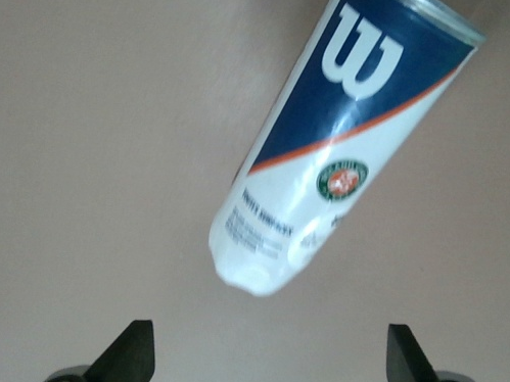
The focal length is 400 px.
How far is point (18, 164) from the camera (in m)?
0.320
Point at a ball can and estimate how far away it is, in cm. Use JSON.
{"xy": [339, 136], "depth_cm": 20.0}
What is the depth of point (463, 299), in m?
0.357
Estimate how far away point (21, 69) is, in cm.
27.2
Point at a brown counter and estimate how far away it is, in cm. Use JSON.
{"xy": [89, 131], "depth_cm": 29.5}
